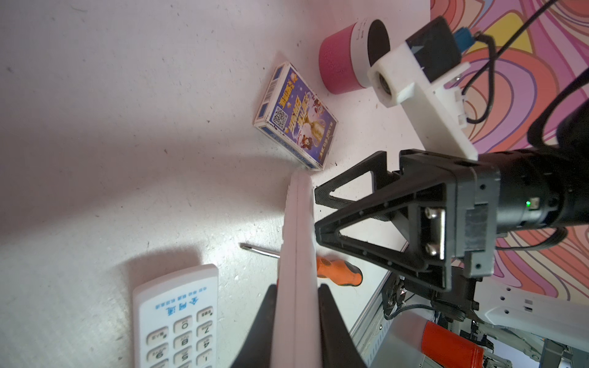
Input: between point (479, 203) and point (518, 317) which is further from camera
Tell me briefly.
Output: Point (518, 317) sits farther back.
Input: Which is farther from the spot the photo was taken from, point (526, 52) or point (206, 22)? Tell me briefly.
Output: Point (526, 52), it's more distant.
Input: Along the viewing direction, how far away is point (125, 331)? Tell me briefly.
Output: 13.1 cm, roughly.
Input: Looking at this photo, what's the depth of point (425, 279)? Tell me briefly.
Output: 12.6 cm, roughly.
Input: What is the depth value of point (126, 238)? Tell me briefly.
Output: Looks like 12.7 cm.
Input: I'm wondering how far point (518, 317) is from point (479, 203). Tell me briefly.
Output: The distance is about 35.7 cm.
